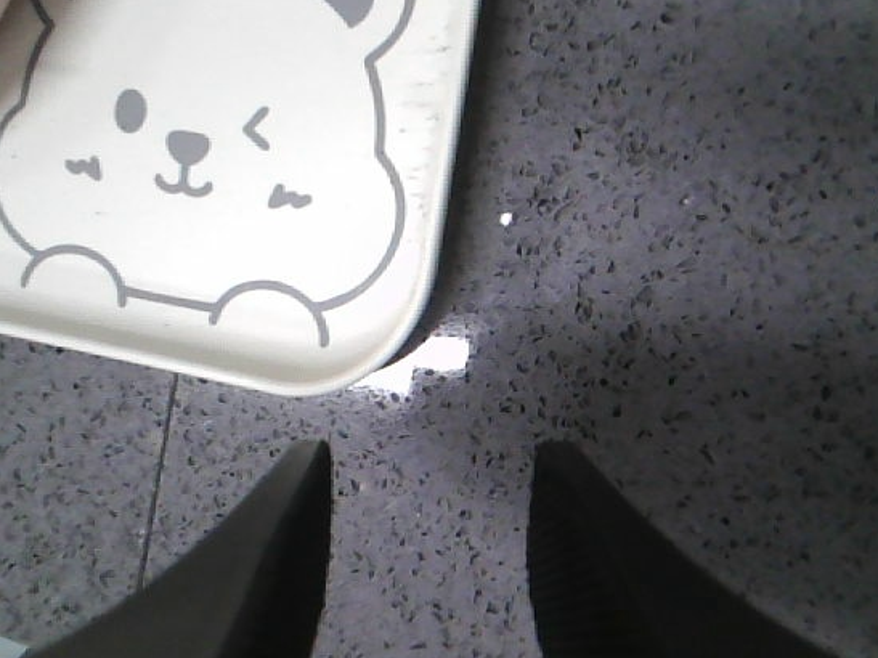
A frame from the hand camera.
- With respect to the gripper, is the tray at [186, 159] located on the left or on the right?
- From the hand's current position, the tray at [186, 159] is to the left.
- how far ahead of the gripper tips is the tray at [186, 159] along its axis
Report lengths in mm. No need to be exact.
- Depth-wise, along the approach, the tray at [186, 159] lies in front of the fingers by 94 mm.
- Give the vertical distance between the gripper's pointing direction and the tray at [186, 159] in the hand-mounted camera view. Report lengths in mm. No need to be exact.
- To bring the jaws onto the tray at [186, 159] vertically in the wrist view, the gripper should travel 33 mm up.
